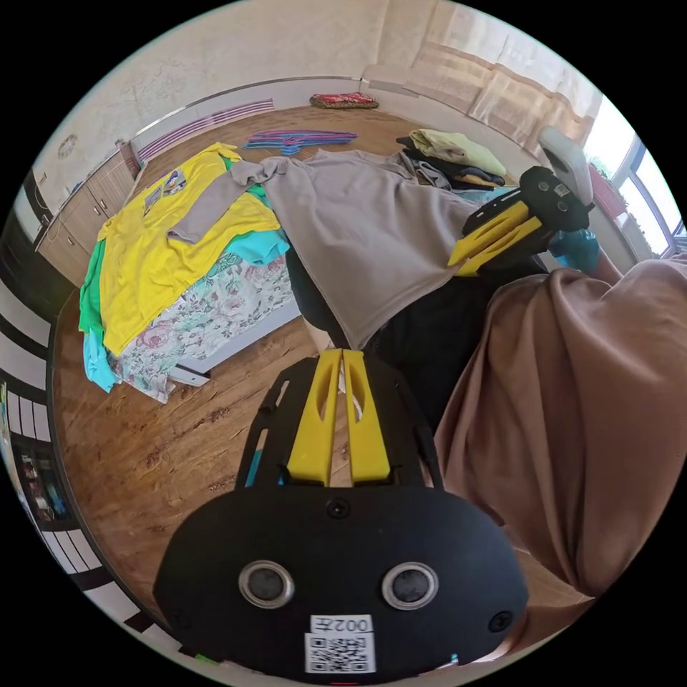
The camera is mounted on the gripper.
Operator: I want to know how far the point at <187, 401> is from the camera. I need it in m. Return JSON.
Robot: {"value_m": 0.733}
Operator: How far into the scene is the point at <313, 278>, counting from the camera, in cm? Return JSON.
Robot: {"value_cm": 27.9}
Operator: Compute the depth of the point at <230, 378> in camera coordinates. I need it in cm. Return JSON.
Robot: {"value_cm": 78.6}
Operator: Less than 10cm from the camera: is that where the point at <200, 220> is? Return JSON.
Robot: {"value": false}
